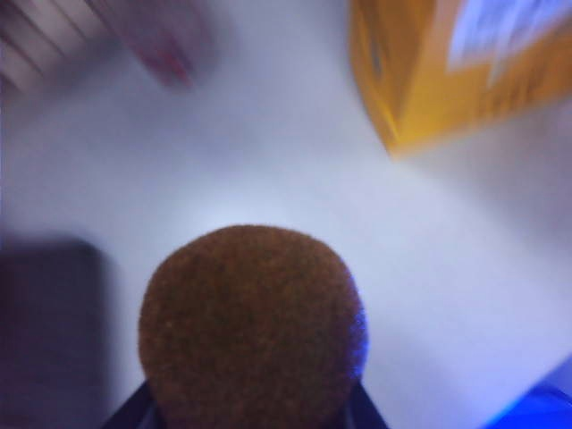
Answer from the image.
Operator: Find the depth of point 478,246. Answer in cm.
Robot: 28.7 cm
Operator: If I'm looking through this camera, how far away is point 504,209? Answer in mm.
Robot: 290 mm
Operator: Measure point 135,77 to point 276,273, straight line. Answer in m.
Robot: 0.331 m
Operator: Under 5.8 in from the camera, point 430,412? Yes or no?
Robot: no
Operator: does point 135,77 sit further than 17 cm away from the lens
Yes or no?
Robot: yes
